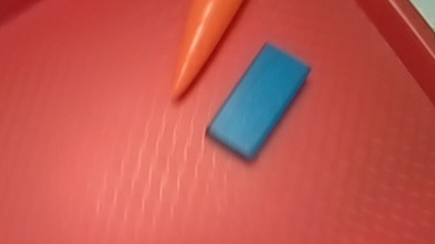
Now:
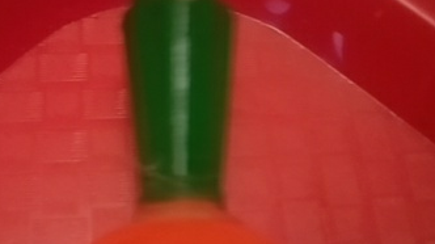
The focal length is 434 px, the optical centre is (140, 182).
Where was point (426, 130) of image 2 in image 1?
out of view
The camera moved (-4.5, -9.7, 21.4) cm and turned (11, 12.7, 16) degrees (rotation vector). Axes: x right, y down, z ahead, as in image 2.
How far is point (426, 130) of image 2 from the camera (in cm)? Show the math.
In image 1: out of view, so can't triangulate
Estimated depth ≈ 8.1 cm
